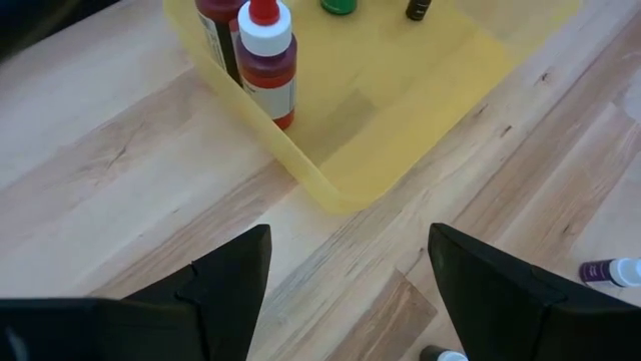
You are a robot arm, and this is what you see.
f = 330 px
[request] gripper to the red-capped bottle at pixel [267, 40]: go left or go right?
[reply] left
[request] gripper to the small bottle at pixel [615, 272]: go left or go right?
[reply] right
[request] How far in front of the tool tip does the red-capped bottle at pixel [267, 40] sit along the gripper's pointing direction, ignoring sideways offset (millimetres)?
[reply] about 77 mm
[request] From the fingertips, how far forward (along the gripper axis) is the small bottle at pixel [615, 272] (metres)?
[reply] about 0.087 m
